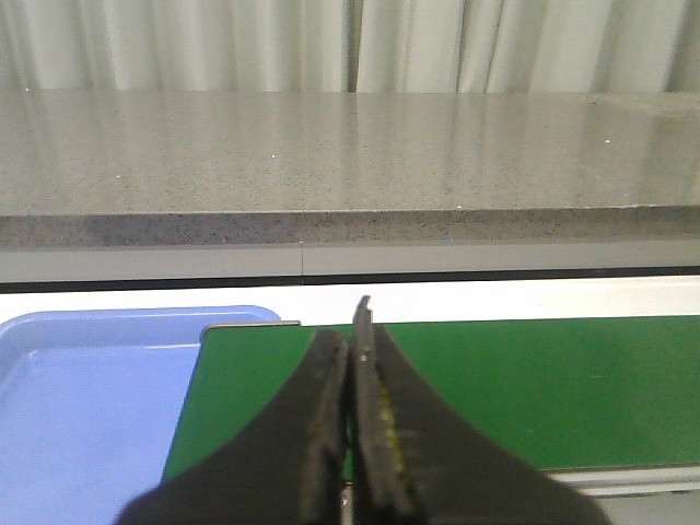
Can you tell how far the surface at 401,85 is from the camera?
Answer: about 1143mm
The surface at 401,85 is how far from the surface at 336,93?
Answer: about 144mm
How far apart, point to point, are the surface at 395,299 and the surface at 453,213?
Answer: about 112mm
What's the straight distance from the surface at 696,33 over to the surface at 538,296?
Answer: about 903mm
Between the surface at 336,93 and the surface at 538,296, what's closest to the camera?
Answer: the surface at 538,296
